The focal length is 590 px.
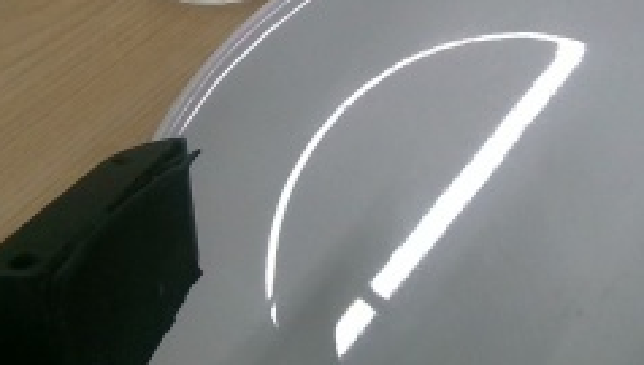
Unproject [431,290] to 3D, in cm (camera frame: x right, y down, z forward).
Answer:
(2.5, 2.4, 13.4)

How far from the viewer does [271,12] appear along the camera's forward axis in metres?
0.154

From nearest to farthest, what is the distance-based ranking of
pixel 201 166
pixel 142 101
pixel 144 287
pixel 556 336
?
1. pixel 144 287
2. pixel 556 336
3. pixel 201 166
4. pixel 142 101

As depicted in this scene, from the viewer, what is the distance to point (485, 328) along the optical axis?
0.129m

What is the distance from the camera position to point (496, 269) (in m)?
0.133

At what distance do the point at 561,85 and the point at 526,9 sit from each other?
24mm

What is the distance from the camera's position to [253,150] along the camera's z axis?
15.0cm

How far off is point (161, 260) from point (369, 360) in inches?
2.51

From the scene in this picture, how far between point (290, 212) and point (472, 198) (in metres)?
0.044

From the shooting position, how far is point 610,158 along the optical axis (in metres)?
0.136

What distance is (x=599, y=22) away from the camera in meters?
0.147

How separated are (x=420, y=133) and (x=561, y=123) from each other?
0.036 m

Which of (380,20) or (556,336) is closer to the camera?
(556,336)

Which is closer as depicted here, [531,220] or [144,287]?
[144,287]

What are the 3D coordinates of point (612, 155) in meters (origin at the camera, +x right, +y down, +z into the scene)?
(0.071, -0.006, 0.136)

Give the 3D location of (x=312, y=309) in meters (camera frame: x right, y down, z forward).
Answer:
(-0.002, 0.029, 0.138)

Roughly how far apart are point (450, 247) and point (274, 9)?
76mm

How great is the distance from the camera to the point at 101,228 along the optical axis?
7.1 cm

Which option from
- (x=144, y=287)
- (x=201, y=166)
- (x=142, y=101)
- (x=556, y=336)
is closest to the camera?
(x=144, y=287)

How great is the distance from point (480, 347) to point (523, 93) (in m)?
0.064

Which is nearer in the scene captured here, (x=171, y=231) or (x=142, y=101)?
(x=171, y=231)

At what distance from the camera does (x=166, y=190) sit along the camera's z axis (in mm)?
85

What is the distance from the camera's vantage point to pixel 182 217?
90 millimetres
